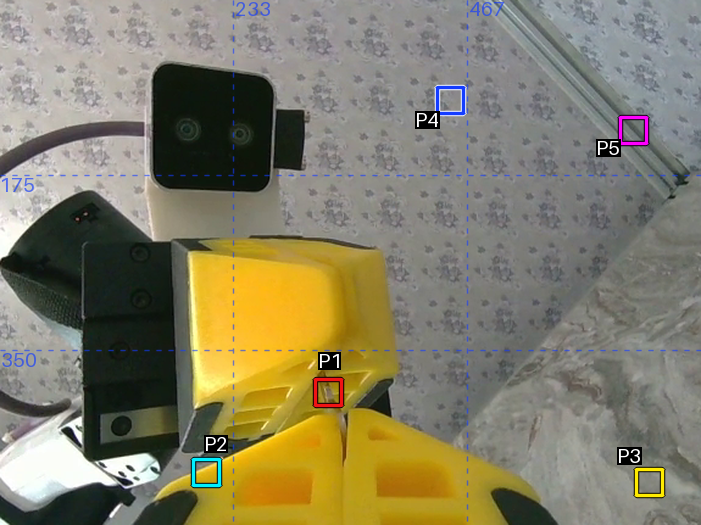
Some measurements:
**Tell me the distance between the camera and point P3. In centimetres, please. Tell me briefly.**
Close to 43.8 centimeters.

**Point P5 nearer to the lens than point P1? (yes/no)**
no

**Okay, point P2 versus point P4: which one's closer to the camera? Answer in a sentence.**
The closer one is point P2.

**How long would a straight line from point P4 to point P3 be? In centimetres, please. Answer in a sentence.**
My estimate is 55.9 centimeters.

